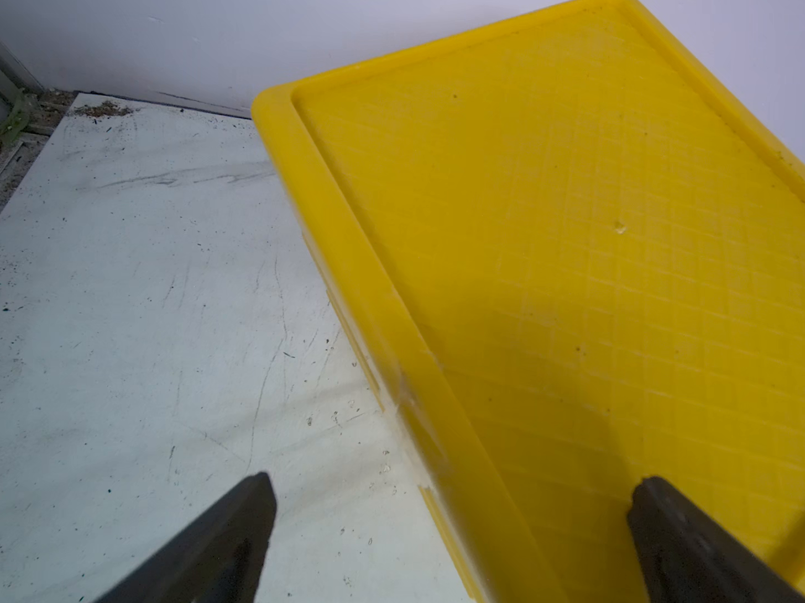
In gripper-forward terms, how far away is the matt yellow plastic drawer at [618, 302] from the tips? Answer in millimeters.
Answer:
42 mm.
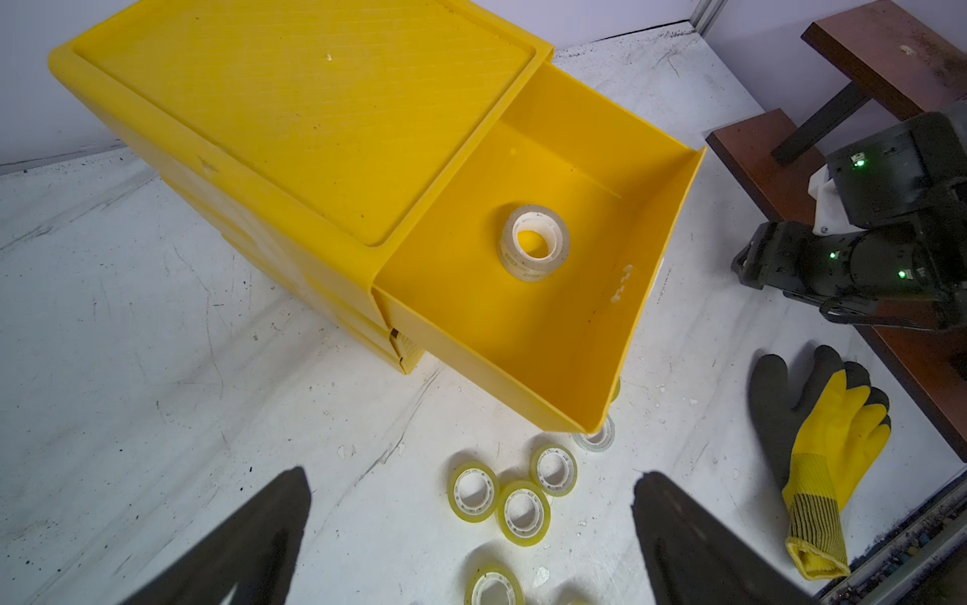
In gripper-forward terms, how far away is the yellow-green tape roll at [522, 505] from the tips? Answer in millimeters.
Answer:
140 mm.
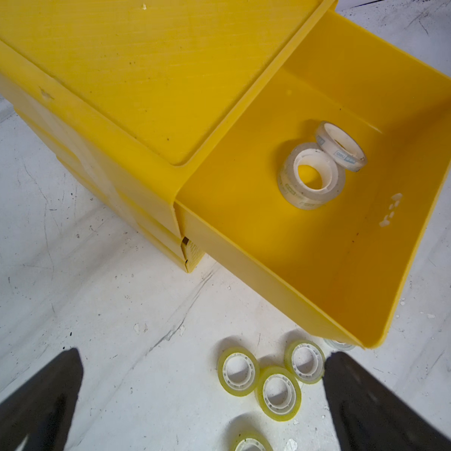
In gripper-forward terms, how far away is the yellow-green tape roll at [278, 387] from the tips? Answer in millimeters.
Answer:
117 mm.
